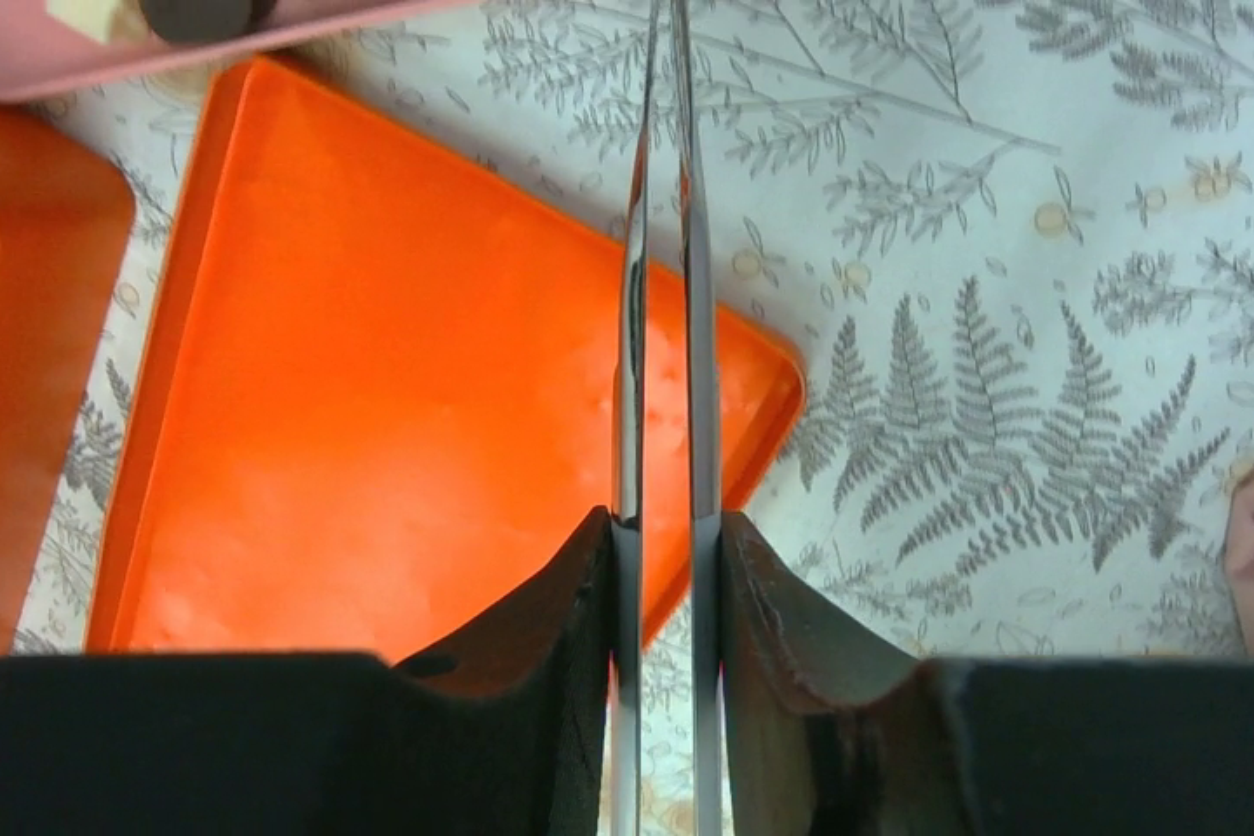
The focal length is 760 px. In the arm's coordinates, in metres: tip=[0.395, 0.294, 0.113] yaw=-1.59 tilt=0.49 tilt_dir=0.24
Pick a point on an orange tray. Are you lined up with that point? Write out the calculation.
Orange tray: pixel (366, 465)
Going straight down, the gripper lands at: (717, 356)
Offset right in the picture ≈ -0.131 m
Offset up in the picture ≈ -0.049 m
Picture right, in the arm's axes = (cos(yaw), sin(yaw)) = (cos(-1.59), sin(-1.59)) = (-0.019, -1.000)
Picture up, in the arm's axes = (-sin(yaw), cos(yaw)) = (1.000, -0.019)
Move = offset right × picture right + offset up × picture up = -0.131 × (-0.019, -1.000) + (-0.049) × (1.000, -0.019) = (-0.047, 0.132) m
New position = tip + move = (0.395, 0.294) + (-0.047, 0.132) = (0.348, 0.426) m
Length of the move = √((-0.047)² + 0.132²) = 0.140 m
Lined up (within 0.02 m)? 0.140 ≥ 0.02, so no
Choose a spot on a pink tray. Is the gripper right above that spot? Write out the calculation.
Pink tray: pixel (7, 53)
Going straight down, the gripper lands at: (717, 356)
Offset right in the picture ≈ -0.220 m
Offset up in the picture ≈ 0.092 m
Picture right, in the arm's axes = (cos(yaw), sin(yaw)) = (cos(-1.59), sin(-1.59)) = (-0.019, -1.000)
Picture up, in the arm's axes = (-sin(yaw), cos(yaw)) = (1.000, -0.019)
Move = offset right × picture right + offset up × picture up = -0.220 × (-0.019, -1.000) + 0.092 × (1.000, -0.019) = (0.096, 0.218) m
New position = tip + move = (0.395, 0.294) + (0.096, 0.218) = (0.491, 0.512) m
Length of the move = √(0.096² + 0.218²) = 0.238 m
Lined up (within 0.02 m)? 0.238 ≥ 0.02, so no
